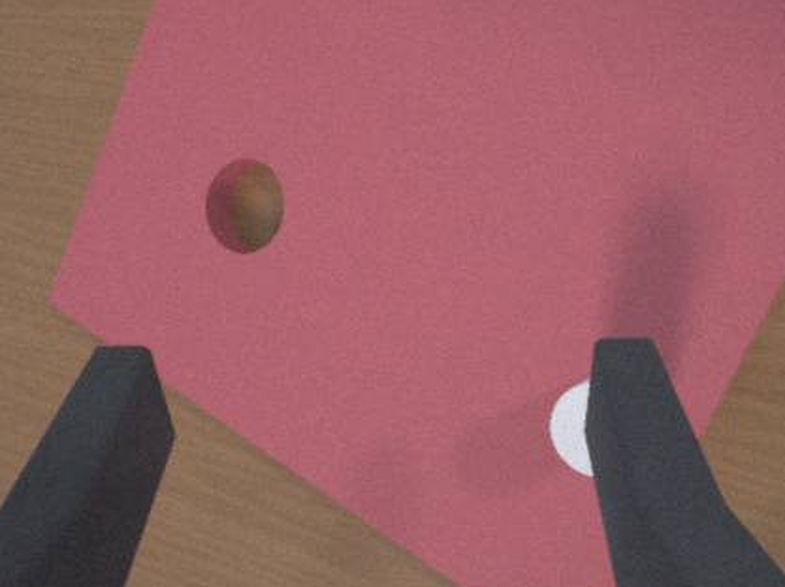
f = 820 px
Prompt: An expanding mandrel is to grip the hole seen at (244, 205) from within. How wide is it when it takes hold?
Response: ~3 centimeters

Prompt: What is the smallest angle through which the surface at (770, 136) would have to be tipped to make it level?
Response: ~0 degrees

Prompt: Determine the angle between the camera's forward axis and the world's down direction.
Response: ~26 degrees

